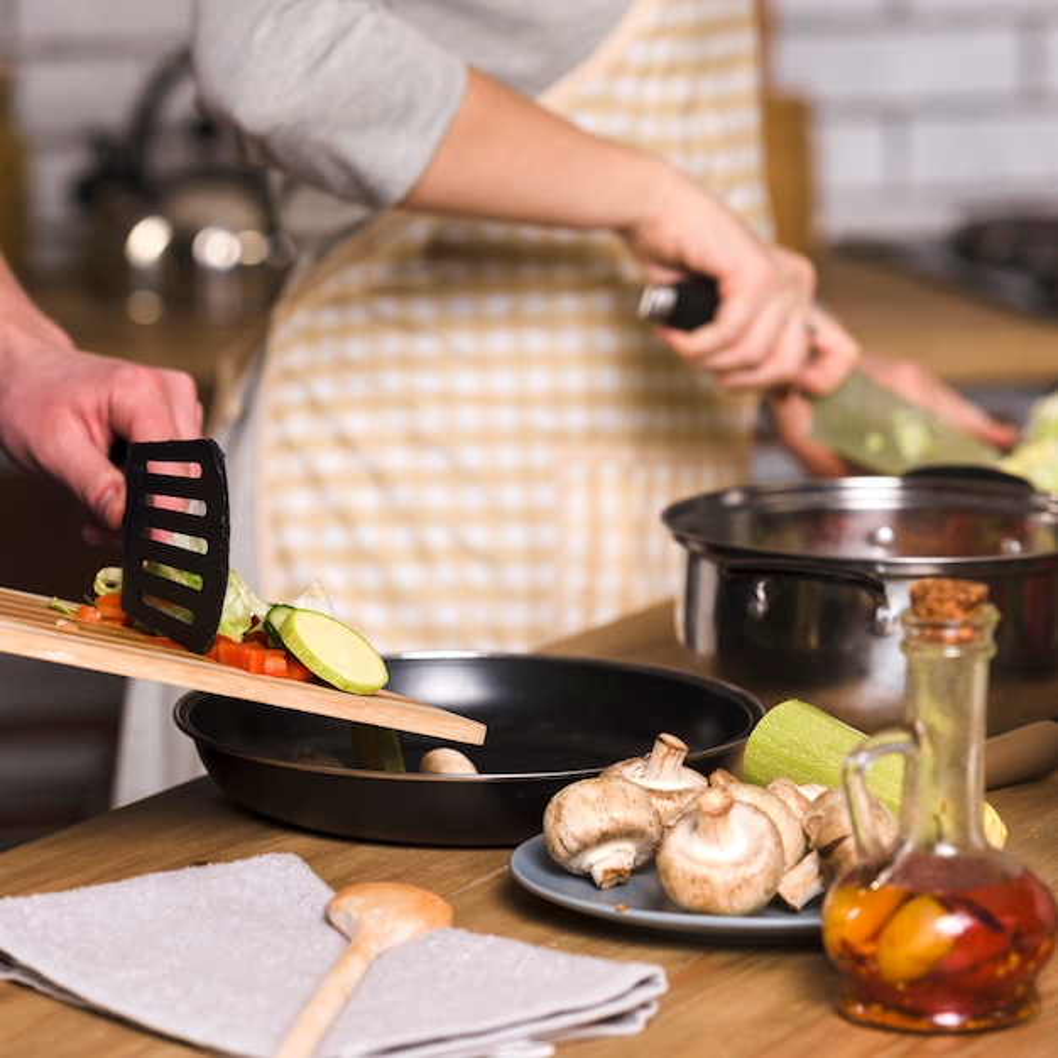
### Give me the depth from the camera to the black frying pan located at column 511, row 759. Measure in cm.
Depth: 132.2 centimeters.

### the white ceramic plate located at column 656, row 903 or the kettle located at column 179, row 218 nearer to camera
The white ceramic plate, I think.

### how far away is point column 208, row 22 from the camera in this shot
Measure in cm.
About 173.3 centimeters from the camera.

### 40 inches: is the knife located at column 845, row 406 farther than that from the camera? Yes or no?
yes

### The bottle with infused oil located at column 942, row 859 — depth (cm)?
Looks like 104.3 centimeters.

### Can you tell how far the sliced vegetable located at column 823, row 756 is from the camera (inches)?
Maybe 48.0 inches.

